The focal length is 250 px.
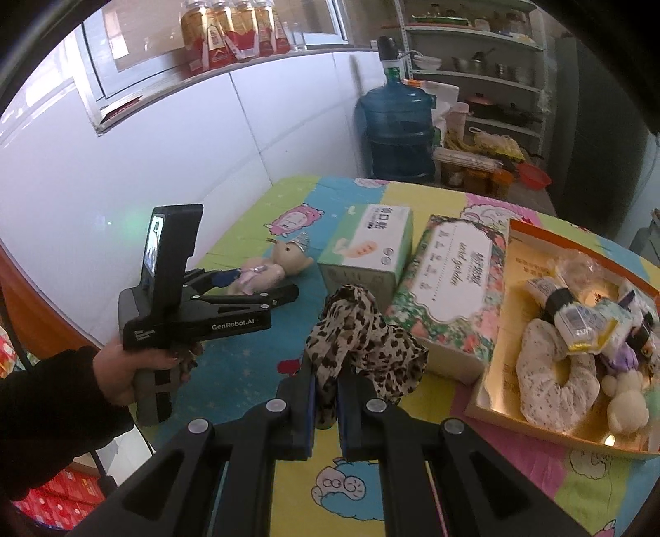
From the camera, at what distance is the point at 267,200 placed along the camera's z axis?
0.44m

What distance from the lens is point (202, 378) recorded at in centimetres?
23.7

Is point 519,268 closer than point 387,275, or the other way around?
point 387,275

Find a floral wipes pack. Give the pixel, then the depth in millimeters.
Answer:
[453, 281], 174 millimeters

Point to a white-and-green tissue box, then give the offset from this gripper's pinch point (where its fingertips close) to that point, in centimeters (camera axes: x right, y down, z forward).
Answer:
[366,247], offset (3.2, -7.0, 7.6)

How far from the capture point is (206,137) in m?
0.33

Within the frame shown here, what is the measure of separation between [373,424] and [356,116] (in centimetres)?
97.3

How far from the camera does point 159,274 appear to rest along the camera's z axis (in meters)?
0.15

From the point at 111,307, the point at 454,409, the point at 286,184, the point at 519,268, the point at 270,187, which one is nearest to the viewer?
the point at 454,409

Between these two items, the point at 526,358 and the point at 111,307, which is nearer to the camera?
the point at 526,358

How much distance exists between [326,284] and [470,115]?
191.3 cm

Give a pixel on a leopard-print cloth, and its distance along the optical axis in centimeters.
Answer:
(362,335), 11.1 centimeters

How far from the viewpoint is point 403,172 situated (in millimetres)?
889

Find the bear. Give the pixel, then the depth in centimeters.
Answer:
(267, 268), 27.0 centimeters

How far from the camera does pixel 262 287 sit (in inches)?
10.22

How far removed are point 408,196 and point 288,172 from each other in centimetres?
31.4

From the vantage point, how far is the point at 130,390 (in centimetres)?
16.0

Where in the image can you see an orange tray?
(578,247)

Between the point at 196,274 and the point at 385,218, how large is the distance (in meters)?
0.21

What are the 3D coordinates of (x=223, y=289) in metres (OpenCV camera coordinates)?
(-0.125, 0.001, 0.289)

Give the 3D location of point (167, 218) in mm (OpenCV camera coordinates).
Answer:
(-112, -49, 147)

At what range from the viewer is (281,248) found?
10.96 inches
